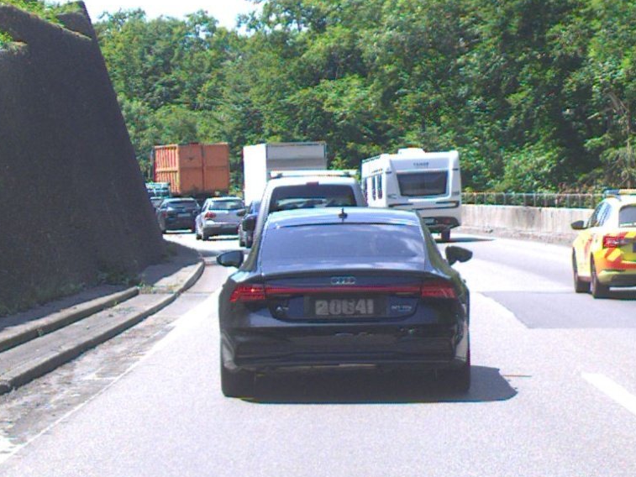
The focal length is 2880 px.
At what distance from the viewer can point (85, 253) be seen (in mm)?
40125

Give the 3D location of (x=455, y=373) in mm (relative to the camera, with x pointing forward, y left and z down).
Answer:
(20342, -974, 948)

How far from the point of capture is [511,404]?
20984 millimetres

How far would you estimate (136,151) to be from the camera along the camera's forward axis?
56709mm

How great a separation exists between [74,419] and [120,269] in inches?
935

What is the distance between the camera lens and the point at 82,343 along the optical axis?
1133 inches

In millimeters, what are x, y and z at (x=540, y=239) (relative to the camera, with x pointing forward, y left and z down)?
(79234, -6130, 42)

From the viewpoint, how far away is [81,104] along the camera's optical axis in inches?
1837

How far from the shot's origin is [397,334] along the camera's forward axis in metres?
20.3

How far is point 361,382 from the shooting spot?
20.4 meters

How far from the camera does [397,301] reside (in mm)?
20284

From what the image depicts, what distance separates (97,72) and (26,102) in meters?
15.3

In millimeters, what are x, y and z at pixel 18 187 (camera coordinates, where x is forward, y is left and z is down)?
(35100, 3640, -617)

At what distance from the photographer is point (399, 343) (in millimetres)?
20308
